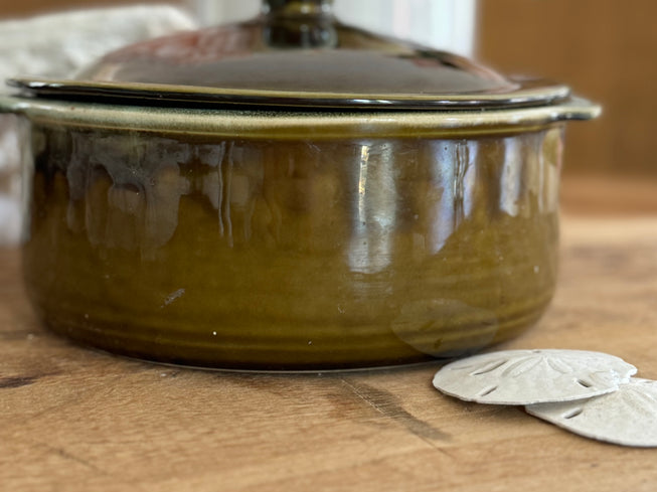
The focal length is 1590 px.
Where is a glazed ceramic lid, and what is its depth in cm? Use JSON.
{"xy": [296, 63], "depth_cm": 59.0}
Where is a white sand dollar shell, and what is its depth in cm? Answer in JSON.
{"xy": [531, 376], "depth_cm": 56.9}
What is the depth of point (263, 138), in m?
0.565
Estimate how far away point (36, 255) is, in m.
0.623
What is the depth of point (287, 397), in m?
0.574
